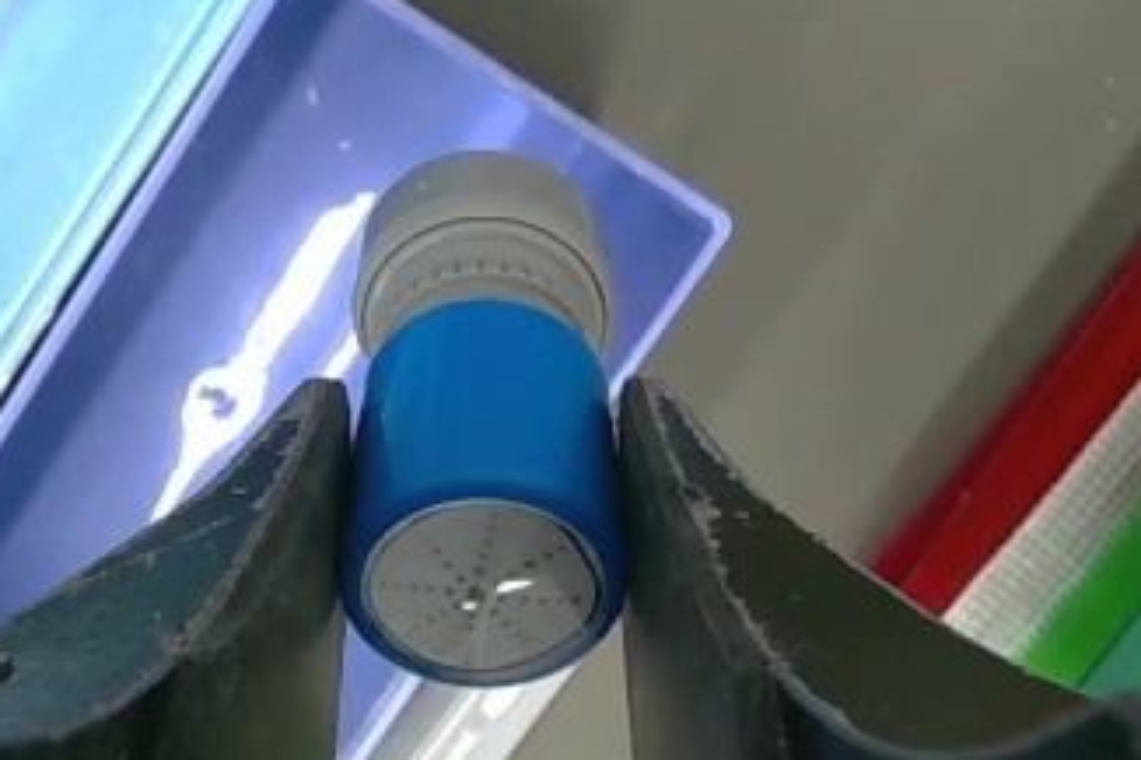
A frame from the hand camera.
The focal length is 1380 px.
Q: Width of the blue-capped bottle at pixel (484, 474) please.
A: 2.5cm.
